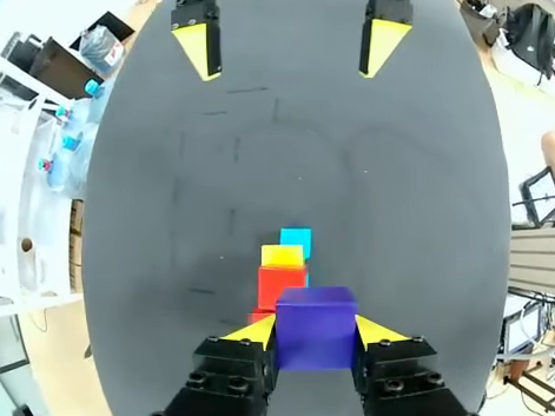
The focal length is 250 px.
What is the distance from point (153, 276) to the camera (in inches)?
11.97

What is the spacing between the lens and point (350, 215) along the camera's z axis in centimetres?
27.4

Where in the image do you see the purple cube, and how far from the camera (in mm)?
[315,327], 86 mm

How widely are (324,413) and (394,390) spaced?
297mm

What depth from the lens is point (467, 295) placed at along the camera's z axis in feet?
0.770

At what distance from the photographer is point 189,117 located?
12.88 inches

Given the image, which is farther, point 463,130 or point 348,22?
point 348,22

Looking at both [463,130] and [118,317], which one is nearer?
[463,130]

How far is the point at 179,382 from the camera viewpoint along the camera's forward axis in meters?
0.279

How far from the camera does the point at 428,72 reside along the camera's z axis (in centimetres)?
28.3

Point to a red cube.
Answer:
(281, 285)

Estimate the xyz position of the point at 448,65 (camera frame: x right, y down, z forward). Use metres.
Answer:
(0.261, -0.239, 0.279)

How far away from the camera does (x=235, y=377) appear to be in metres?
0.061

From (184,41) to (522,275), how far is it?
2.575 ft

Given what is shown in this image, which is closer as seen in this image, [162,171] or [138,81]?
[162,171]

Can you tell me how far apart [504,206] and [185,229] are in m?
0.440

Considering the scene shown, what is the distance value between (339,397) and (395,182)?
0.286 m

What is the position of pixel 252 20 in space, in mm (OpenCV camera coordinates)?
(-57, -327, 343)

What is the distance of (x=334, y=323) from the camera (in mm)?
86
